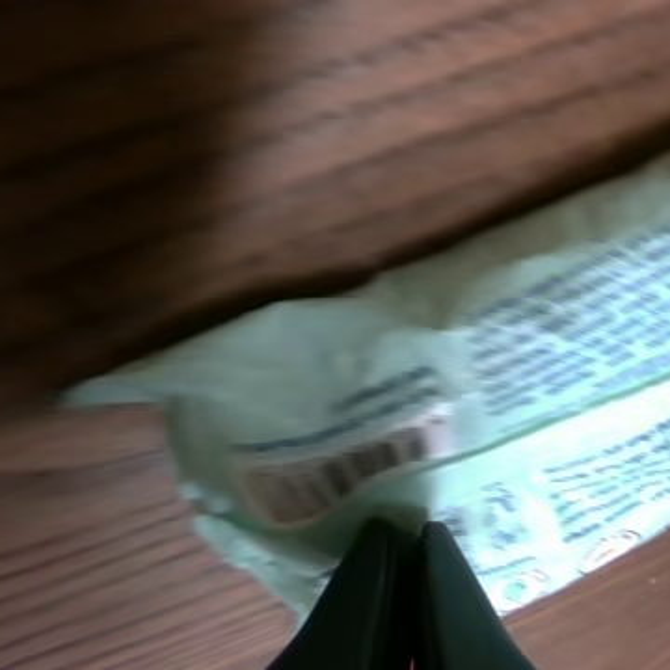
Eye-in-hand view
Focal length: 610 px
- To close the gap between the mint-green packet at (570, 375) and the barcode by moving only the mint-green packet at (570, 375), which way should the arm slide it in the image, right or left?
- Left
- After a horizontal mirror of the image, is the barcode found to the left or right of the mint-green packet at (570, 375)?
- Right
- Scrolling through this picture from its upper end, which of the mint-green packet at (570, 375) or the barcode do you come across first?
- The mint-green packet
